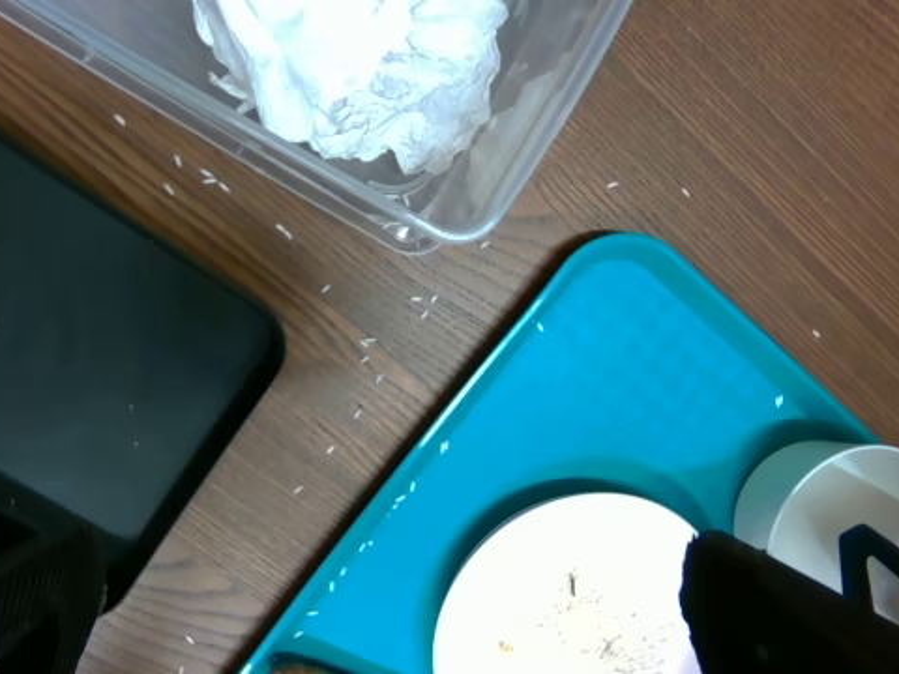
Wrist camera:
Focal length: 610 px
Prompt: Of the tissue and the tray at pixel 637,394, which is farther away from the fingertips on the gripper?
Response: the tray

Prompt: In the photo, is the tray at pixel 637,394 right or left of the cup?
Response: left

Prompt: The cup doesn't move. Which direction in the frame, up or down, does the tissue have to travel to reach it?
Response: down

